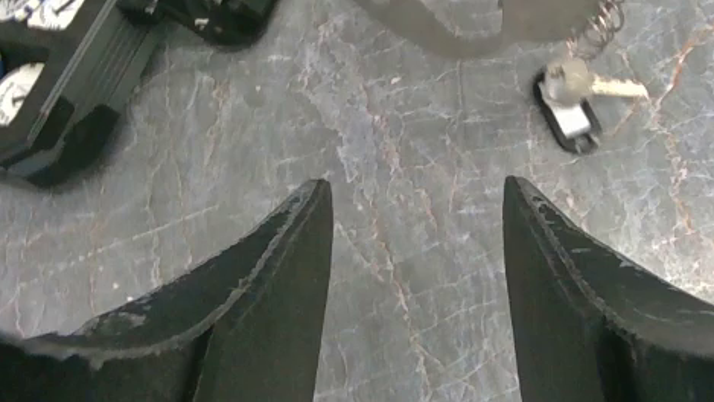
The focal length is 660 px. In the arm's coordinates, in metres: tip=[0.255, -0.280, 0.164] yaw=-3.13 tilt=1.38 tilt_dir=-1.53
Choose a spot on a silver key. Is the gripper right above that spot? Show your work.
Silver key: at (573, 82)
Where the gripper would land: (471, 323)
Error right in the image: about 0.055 m
Error up in the image: about 0.108 m
Image right, in the arm's axes = (cos(yaw), sin(yaw)) = (cos(-3.13), sin(-3.13)) = (-1.000, -0.012)
Image up, in the arm's axes = (-sin(yaw), cos(yaw)) = (0.012, -1.000)
Move = error right * image right + error up * image up = 0.055 * (-1.000, -0.012) + 0.108 * (0.012, -1.000) = (-0.054, -0.109) m
New position = tip + move = (0.255, -0.280) + (-0.054, -0.109) = (0.201, -0.389) m
Distance to move = sqrt((-0.054)^2 + (-0.109)^2) = 0.122 m
Lined up (within 0.02 m)? 0.122 >= 0.02, so no
